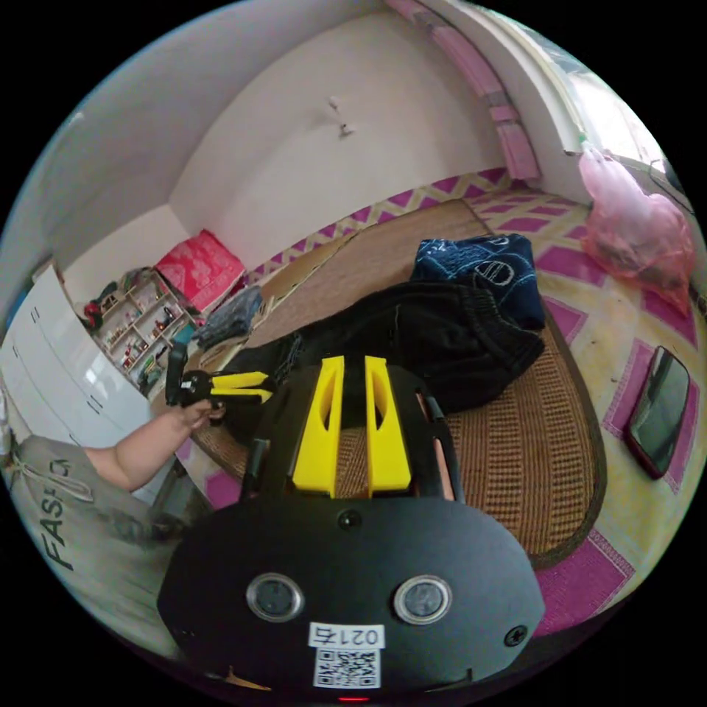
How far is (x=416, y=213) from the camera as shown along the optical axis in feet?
4.346

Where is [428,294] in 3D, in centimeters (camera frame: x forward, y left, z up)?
(33.3, -12.5, 10.9)

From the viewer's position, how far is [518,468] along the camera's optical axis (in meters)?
0.149

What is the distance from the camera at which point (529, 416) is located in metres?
0.177

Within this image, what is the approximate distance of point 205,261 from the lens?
7.100ft

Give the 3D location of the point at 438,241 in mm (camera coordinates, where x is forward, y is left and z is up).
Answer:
(458, -212, 297)

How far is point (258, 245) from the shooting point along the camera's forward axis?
2.217m

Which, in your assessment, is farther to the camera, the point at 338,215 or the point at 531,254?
the point at 338,215

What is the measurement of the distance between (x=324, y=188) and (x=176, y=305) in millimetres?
2320

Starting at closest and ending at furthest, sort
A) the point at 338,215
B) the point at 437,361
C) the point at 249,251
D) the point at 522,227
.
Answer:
the point at 437,361 < the point at 522,227 < the point at 338,215 < the point at 249,251

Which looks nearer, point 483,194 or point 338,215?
point 483,194

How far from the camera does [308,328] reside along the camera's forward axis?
538 mm

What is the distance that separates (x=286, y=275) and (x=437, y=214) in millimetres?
1177

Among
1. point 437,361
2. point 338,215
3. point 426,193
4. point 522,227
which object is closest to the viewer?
point 437,361

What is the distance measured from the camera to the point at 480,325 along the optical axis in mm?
247

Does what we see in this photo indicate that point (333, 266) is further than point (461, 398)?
Yes

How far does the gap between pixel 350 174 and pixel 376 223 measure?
1.698ft

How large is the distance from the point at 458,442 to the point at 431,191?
1.886m

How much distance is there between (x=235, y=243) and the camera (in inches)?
89.10

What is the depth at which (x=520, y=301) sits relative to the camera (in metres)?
0.248

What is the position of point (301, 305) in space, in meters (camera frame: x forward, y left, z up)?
(0.776, 0.206, 0.205)

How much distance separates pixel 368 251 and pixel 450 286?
779 mm

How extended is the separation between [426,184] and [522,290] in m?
1.692
